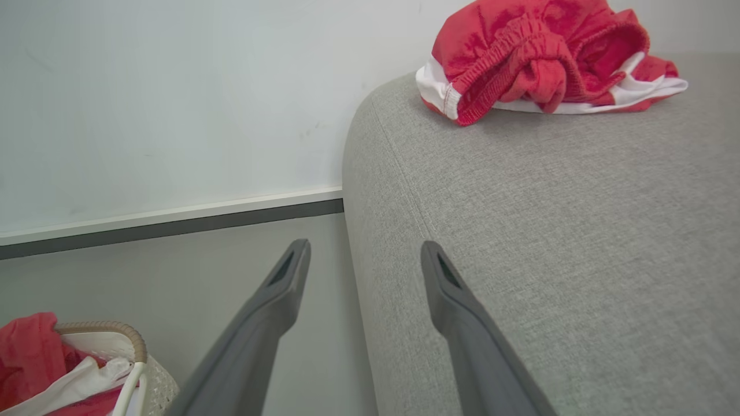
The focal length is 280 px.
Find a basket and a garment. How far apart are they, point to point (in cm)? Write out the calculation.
Basket: at (106, 338), depth: about 32.1 cm
Garment: at (533, 55), depth: about 16.4 cm
Gap in the image plane: about 46.8 cm
Depth gap = 32.1 - 16.4 = 15.7 cm
Total distance = sqrt(gap in the image plane^2 + depth gap^2) = sqrt(46.8^2 + 15.7^2) = 49.4 cm
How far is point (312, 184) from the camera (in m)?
0.60
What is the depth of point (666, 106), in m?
0.20
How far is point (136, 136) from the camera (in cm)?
46.7
